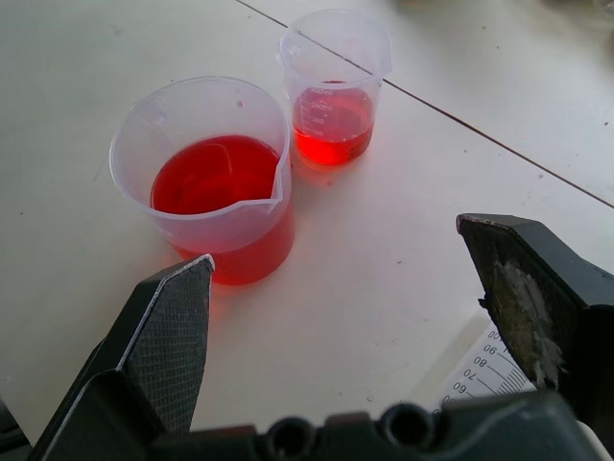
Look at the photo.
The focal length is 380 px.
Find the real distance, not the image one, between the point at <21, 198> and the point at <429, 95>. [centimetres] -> 34.0 cm
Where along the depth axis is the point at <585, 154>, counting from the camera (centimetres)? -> 30.5 cm
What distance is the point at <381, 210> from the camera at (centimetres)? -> 27.7 cm
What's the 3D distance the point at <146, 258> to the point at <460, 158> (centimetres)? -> 25.0 cm
